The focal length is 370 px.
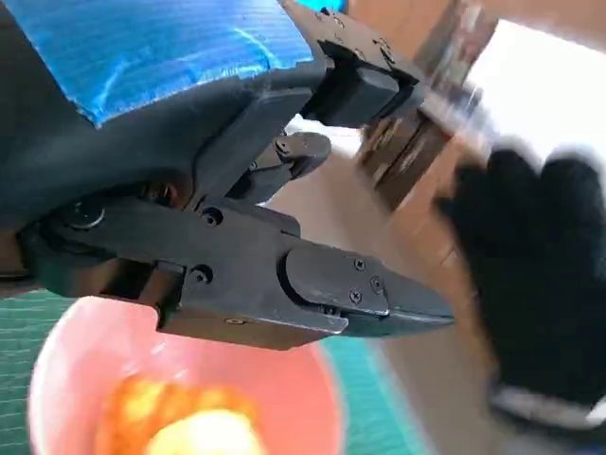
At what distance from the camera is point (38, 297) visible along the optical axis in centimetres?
32.5

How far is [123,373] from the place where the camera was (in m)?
0.27

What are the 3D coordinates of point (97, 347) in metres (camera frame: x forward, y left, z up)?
(0.241, 0.134, -0.077)

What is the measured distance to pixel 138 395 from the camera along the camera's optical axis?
0.846 ft

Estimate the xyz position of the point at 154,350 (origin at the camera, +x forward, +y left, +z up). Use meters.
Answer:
(0.292, 0.116, -0.095)

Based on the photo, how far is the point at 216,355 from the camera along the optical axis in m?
0.31

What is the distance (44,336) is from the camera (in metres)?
0.30

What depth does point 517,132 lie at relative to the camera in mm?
2137

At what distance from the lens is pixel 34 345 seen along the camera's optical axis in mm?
294

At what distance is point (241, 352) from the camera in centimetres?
31.1

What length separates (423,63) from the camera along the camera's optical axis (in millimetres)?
2667

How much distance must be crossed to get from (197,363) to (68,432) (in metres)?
0.11

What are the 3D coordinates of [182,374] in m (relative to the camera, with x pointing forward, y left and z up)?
(0.303, 0.098, -0.119)
